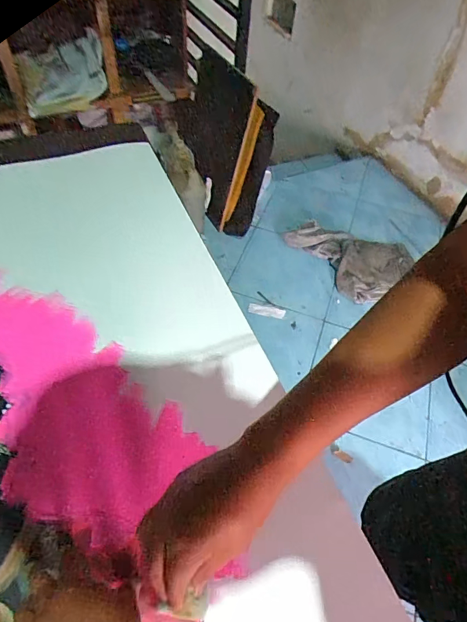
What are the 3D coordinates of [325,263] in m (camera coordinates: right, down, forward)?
(0.374, -0.191, 1.670)

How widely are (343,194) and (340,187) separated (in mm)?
54

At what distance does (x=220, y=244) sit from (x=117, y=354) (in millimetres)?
1240

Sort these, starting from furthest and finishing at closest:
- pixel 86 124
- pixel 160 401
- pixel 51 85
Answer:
pixel 86 124, pixel 51 85, pixel 160 401

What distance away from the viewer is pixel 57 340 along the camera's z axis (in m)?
0.545

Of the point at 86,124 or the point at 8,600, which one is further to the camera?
the point at 86,124

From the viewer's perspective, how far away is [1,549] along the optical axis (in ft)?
1.298

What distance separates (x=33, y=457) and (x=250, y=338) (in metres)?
0.298

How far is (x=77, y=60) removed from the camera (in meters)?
1.540

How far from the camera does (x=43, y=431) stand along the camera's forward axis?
1.551 feet

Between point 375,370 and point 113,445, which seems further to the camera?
point 113,445

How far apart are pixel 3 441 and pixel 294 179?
178.1 cm

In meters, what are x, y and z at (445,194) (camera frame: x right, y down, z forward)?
(0.955, -0.524, 1.861)

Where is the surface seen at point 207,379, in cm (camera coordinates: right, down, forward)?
(-3.3, 8.7, 52.8)

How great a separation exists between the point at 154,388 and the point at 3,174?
544mm

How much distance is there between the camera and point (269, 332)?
1461 mm

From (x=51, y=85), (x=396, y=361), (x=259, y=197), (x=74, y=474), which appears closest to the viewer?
(x=396, y=361)

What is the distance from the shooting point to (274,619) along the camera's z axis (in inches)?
14.92

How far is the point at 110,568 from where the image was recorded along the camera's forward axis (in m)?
0.396

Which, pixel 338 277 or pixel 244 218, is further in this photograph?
pixel 244 218

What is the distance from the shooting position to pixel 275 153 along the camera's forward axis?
6.687 ft

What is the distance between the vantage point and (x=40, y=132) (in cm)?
164.9

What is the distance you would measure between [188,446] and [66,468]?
0.441ft
